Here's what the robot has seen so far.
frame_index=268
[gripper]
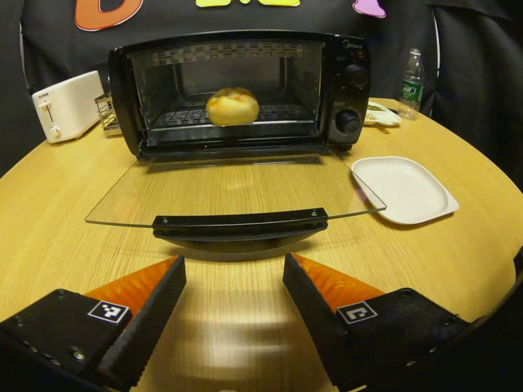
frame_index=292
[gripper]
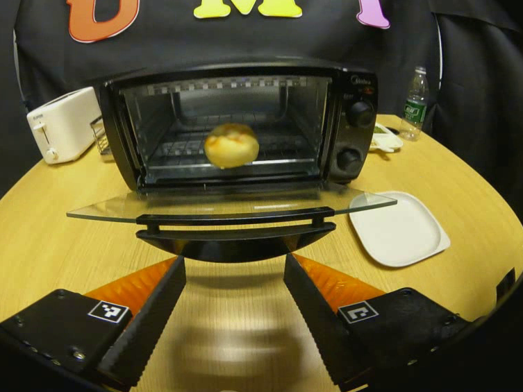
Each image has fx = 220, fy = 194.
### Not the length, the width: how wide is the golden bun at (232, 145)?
62 mm

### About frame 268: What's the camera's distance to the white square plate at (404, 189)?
224 mm

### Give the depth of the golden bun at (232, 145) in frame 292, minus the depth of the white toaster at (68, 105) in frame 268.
-106 mm

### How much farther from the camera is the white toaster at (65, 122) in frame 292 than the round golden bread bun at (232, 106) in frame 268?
91 mm

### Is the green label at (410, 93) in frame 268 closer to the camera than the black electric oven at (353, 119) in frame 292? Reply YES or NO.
NO

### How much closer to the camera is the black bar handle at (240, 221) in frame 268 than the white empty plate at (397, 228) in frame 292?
64 mm

